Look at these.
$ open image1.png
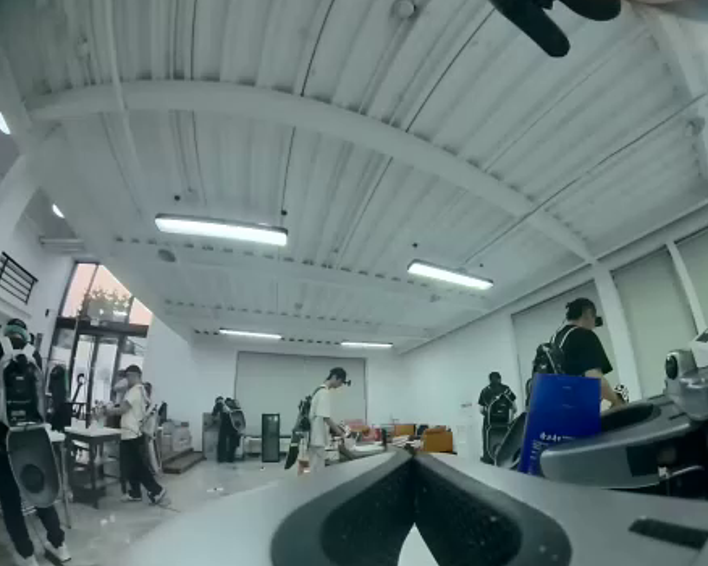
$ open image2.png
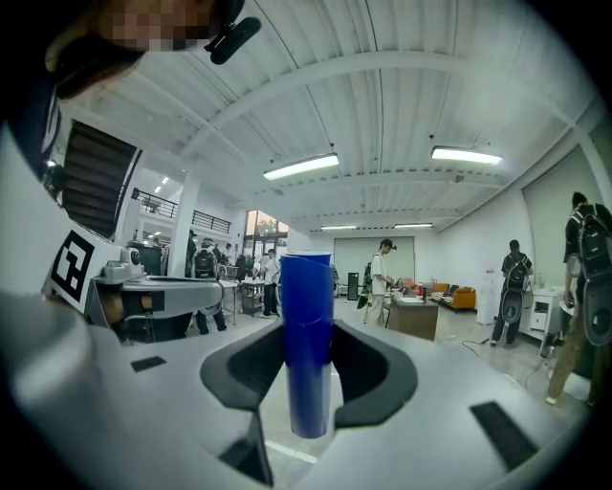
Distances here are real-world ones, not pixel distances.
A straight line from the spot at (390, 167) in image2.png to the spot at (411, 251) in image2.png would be 4.22 m long.
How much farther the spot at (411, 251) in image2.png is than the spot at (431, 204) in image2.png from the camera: 1.80 m.
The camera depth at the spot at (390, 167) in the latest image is 2.20 m.
